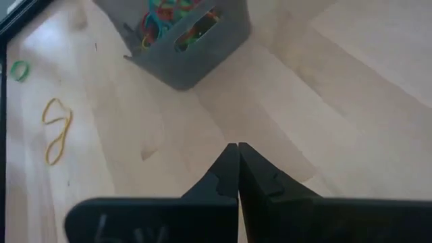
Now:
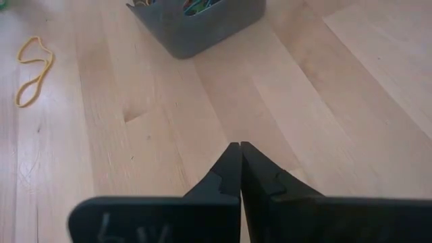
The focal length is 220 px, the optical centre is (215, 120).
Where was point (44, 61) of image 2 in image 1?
[64, 118]
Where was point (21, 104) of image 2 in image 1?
[50, 162]
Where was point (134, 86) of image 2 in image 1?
[145, 125]
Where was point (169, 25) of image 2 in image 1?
[165, 64]
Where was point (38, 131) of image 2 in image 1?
[68, 185]
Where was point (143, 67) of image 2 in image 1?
[150, 105]
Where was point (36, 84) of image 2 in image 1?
[60, 141]
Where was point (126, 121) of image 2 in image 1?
[144, 159]
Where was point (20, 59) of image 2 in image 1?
[44, 121]
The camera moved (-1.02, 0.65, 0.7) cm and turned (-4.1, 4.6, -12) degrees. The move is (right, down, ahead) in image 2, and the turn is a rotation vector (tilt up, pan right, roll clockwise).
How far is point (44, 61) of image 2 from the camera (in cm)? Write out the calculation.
Match in image 1: (64, 118)
Lens distortion: small
With the camera's turn undone = (64, 118) rotated by (4.1, -4.6, 12) degrees = (41, 66)
Parallax in y = 66 - 61 = 5 px, too small to triangulate
Estimated depth ≈ 30.7 cm
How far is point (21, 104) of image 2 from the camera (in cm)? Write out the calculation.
Match in image 1: (50, 162)
Lens distortion: small
With the camera's turn undone = (50, 162) rotated by (4.1, -4.6, 12) degrees = (18, 109)
Parallax in y = 109 - 104 = 5 px, too small to triangulate
Estimated depth ≈ 28.6 cm
